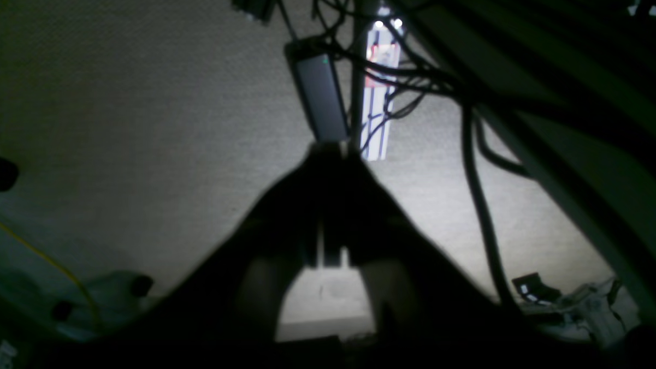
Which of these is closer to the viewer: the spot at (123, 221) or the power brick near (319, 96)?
the power brick near (319, 96)
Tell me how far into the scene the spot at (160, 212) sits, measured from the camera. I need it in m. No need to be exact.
0.88 metres
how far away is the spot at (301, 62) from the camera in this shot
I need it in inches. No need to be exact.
21 inches
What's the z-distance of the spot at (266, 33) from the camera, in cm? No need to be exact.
54 centimetres
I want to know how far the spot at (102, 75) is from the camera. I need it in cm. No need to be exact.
59 centimetres
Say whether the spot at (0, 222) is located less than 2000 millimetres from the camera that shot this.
yes
